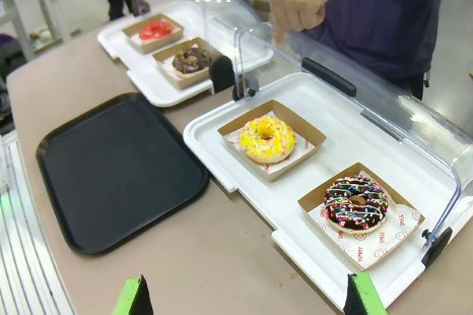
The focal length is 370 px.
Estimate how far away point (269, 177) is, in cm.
57.4
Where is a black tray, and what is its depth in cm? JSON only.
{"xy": [119, 168], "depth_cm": 62.0}
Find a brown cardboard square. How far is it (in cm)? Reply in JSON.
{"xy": [294, 120], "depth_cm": 65.3}
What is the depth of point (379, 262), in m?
0.477
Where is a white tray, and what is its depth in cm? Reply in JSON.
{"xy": [355, 140], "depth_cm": 64.3}
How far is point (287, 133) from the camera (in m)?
0.609
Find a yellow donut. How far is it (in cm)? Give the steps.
Pixel: (267, 139)
Edges: (239, 140), (294, 140)
Apparent size = 294 - 239 = 55 px
True size ≈ 9.3 cm
Depth = focal length × true size / apparent size = 370 × 9.3 / 55 = 62.6 cm
